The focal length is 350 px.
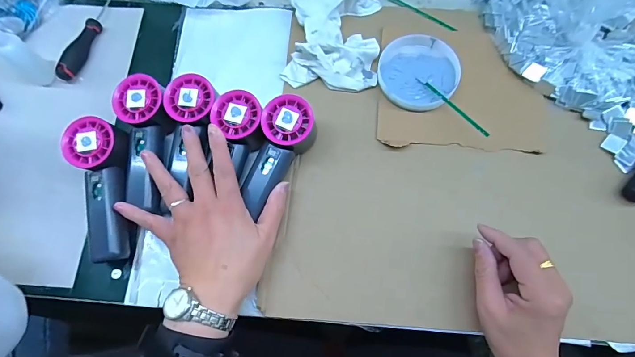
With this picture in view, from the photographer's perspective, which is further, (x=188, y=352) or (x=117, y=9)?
(x=117, y=9)

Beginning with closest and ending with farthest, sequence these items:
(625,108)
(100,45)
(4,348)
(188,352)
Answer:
(188,352), (4,348), (625,108), (100,45)

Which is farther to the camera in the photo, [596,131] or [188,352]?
[596,131]

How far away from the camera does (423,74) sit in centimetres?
45.2

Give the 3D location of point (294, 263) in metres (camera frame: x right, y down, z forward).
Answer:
(-0.026, 0.096, 0.397)

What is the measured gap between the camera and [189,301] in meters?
0.315

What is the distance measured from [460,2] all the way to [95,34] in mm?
503

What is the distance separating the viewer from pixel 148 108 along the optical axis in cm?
40.8

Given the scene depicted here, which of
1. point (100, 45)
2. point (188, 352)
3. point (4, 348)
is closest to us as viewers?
point (188, 352)

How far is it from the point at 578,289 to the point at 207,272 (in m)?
0.673

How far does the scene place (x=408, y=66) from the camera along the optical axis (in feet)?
1.496

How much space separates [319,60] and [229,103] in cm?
12.6

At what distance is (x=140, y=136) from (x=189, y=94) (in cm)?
7.5

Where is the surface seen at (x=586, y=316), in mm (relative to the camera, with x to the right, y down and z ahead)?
(492, 252, 614)

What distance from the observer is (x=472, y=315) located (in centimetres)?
35.9

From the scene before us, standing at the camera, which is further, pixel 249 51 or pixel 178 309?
pixel 249 51

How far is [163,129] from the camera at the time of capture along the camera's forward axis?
0.425 m

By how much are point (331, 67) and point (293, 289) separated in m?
0.272

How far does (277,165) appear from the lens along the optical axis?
39.4 centimetres

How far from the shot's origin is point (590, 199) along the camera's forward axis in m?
0.436

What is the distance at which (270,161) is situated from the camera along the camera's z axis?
39.7 cm

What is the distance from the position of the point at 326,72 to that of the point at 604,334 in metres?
0.644

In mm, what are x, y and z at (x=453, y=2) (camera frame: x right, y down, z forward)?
(191, -246, 495)
